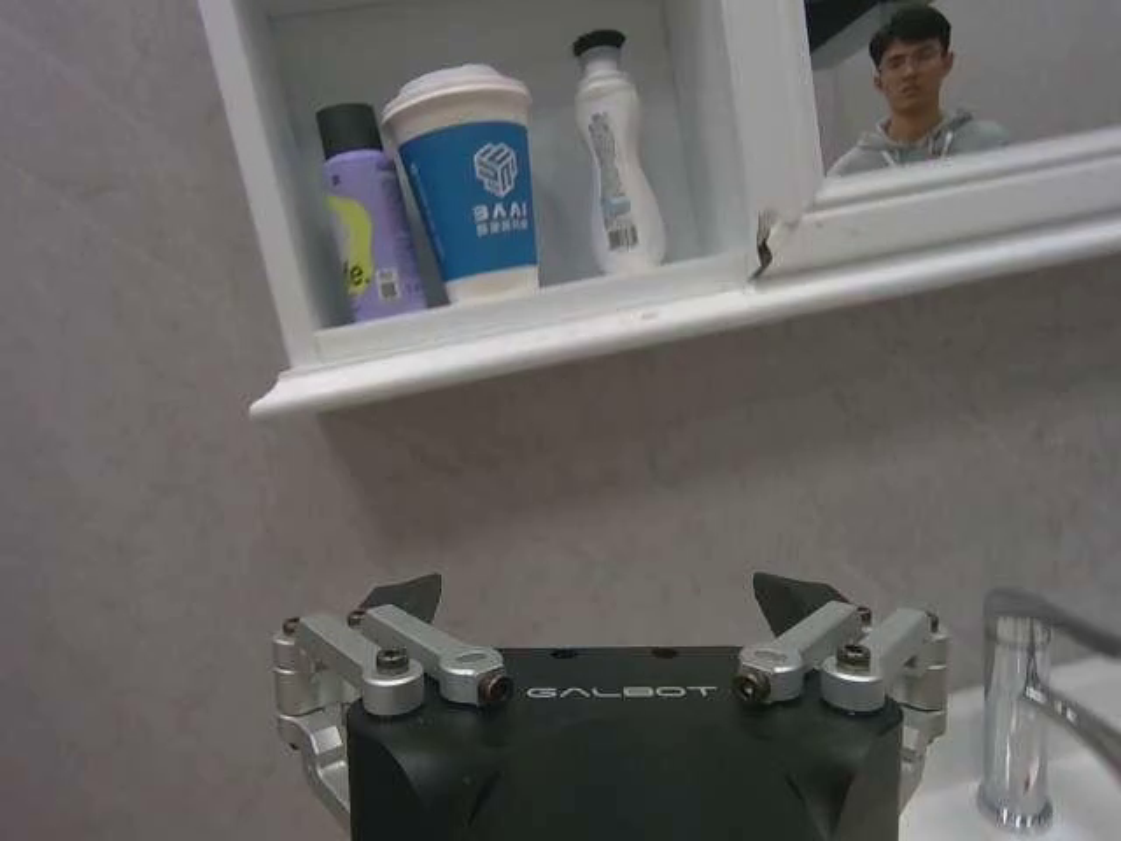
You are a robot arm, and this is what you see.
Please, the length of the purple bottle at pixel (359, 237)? 11.9 cm.
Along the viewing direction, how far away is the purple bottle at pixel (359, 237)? 39.5 cm.
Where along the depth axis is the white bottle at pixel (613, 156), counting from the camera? 42.9 cm.
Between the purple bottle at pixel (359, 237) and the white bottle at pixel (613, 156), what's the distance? 16.3 cm.
